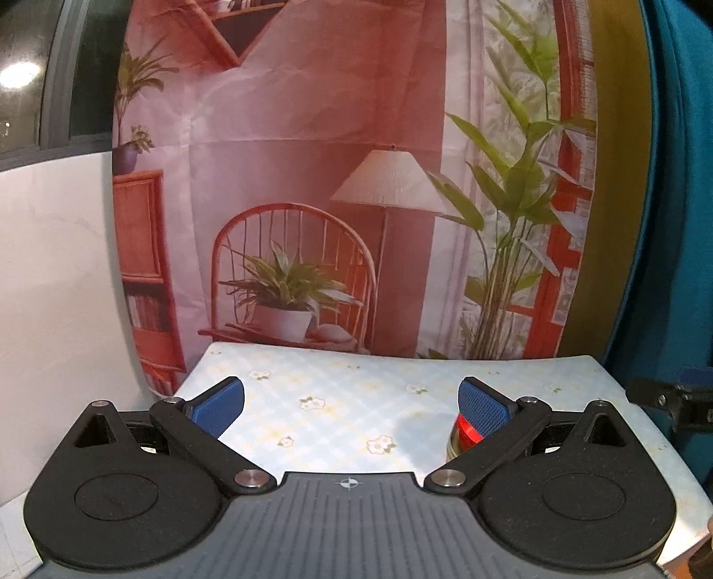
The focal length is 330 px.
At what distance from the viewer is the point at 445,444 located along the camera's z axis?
484 millimetres

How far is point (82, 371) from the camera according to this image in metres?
0.860

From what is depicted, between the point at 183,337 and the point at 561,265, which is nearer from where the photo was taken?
the point at 561,265

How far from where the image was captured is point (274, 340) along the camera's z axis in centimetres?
84.2

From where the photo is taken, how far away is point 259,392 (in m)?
0.587

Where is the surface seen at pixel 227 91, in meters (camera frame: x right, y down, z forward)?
(-0.294, -0.475, 0.629)

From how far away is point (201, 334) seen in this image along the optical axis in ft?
2.873

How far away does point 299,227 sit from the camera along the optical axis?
0.733 metres

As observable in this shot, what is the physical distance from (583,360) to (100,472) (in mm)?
945

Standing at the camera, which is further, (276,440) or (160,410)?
(276,440)

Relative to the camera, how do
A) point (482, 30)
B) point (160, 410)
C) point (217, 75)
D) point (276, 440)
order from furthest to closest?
point (217, 75) > point (482, 30) > point (276, 440) > point (160, 410)

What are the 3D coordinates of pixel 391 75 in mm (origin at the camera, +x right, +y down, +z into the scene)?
(78, -464, 588)

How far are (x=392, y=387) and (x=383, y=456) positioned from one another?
0.599 feet

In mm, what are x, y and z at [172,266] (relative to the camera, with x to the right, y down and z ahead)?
(-494, -79, 808)

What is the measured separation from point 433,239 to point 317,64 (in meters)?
0.471

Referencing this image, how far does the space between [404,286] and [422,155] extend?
0.297m

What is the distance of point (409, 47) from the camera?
0.558m

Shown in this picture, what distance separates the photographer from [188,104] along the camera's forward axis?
0.645m

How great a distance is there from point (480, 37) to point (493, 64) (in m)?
0.073

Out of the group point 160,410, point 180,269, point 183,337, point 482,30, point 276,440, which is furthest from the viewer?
point 183,337

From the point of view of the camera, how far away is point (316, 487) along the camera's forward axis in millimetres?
58

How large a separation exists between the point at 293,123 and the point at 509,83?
0.489 metres

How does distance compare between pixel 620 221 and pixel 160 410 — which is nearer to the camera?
pixel 160 410
